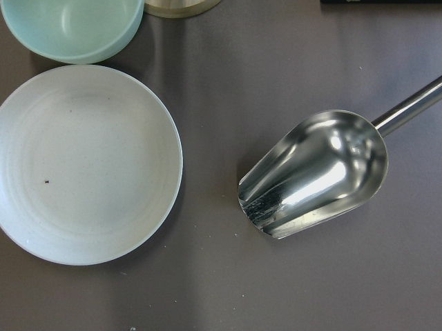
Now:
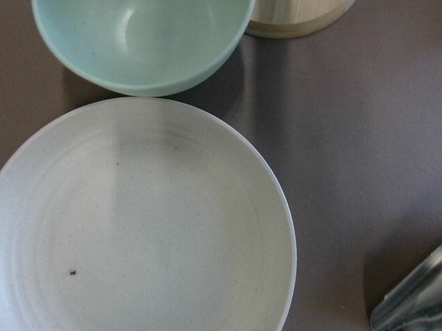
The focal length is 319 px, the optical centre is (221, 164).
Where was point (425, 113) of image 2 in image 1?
[279, 65]
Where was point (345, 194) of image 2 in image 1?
[224, 123]
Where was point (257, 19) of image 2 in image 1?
[159, 5]
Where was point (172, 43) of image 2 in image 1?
[102, 26]
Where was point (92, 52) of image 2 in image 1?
[46, 35]
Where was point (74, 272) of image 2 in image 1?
[48, 181]
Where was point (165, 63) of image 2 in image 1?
[98, 40]
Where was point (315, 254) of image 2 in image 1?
[204, 163]
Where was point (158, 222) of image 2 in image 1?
[100, 147]
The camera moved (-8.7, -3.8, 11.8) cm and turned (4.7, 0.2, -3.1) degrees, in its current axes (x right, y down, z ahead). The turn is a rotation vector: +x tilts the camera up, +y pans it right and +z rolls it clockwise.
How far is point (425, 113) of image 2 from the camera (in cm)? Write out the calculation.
Match in image 1: (279, 65)
Lens distortion: small
Without the rotation = (279, 65) rotated by (-4.7, -0.2, 3.1) degrees = (281, 96)
Parallax in x = 281 − 425 = -144 px
Pixels from centre = 281 − 221 = 60 px
Depth = (focal length × move right − pixels from centre × move ahead) ÷ parallax = (319 × (-8.7) − 60 × 11.8) ÷ (-144) = (-2775.3 − 708) ÷ (-144) = -3483.3 ÷ (-144) = 24.2 cm
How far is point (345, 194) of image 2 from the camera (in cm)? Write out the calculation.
Match in image 1: (224, 123)
Lens distortion: small
Without the rotation = (224, 123) rotated by (-4.7, -0.2, 3.1) degrees = (224, 150)
Parallax in x = 224 − 345 = -121 px
Pixels from centre = 224 − 221 = 3 px
Depth = (focal length × move right − pixels from centre × move ahead) ÷ parallax = (319 × (-8.7) − 3 × 11.8) ÷ (-121) = (-2775.3 − 35.4) ÷ (-121) = -2810.7 ÷ (-121) = 23.2 cm
